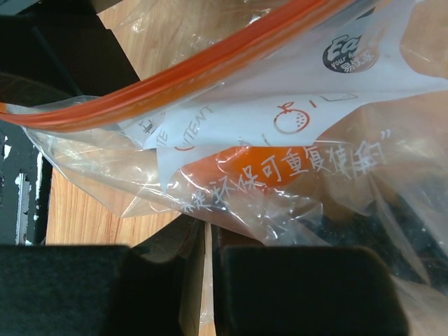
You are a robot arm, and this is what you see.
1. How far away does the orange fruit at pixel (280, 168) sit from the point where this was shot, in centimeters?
The orange fruit at pixel (280, 168) sits about 9.5 cm away.
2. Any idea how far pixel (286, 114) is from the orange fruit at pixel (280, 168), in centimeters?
About 2.7 cm, straight-line.
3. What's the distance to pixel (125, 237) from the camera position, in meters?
0.212 m or so.
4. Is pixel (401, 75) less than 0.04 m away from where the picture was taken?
no
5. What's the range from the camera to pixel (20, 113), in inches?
Close to 3.8 in.
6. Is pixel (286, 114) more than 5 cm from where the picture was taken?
yes
